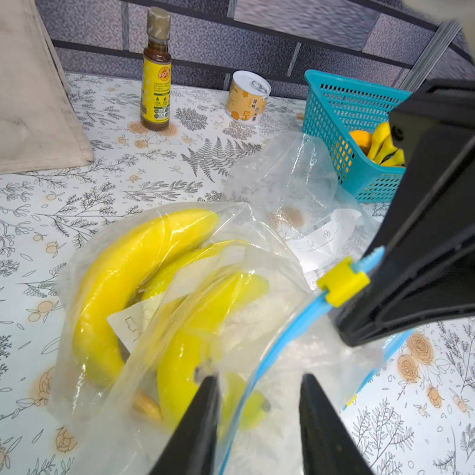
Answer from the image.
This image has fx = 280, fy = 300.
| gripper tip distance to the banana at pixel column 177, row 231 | 156 mm |
